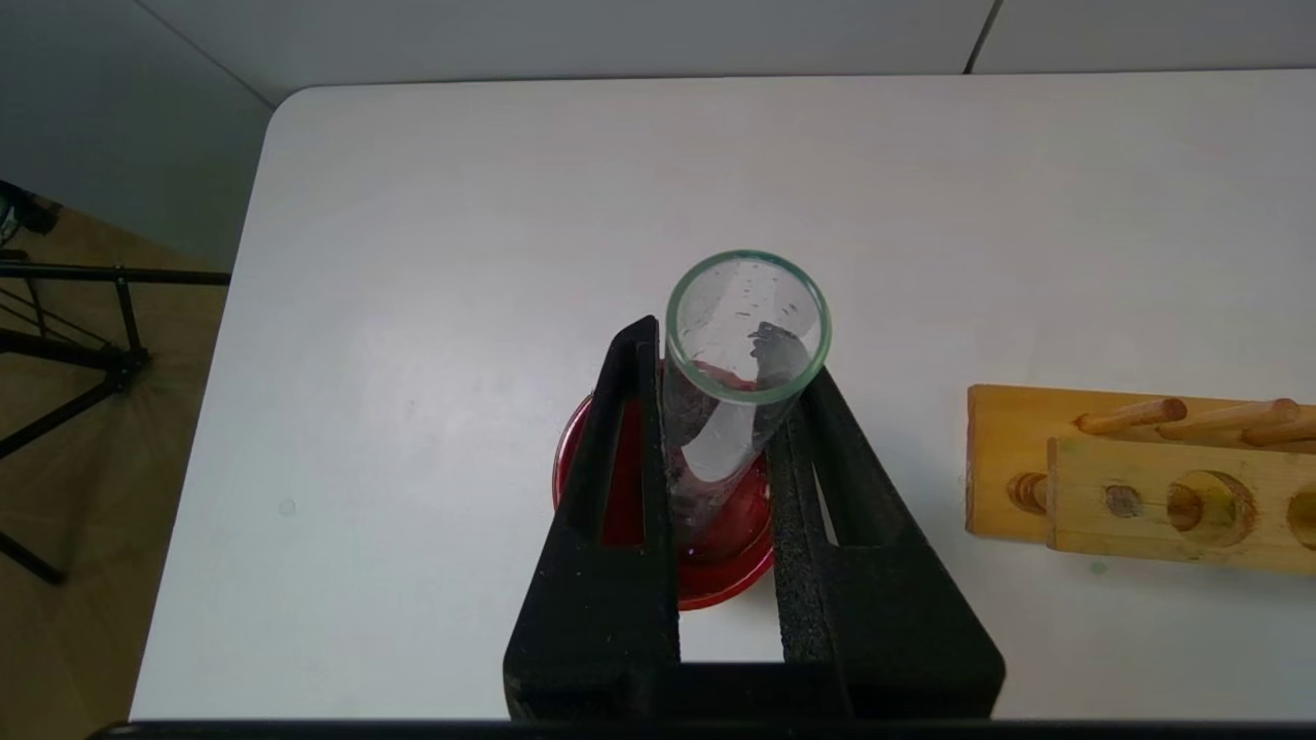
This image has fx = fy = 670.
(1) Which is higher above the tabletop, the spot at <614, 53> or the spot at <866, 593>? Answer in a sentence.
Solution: The spot at <866, 593> is higher.
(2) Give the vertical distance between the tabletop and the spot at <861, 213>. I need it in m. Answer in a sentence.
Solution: It's 0.000 meters up.
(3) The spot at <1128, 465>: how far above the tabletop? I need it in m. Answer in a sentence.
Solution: Its height is 0.090 meters.
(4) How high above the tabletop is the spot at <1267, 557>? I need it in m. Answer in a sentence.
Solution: It's 0.088 meters up.
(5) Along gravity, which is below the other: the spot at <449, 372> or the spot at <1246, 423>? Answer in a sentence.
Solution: It's the spot at <449, 372>.
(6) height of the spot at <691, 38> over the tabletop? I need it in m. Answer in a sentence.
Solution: Its height is 0.035 meters.
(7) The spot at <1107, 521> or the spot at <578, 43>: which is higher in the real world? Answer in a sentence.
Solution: It's the spot at <1107, 521>.
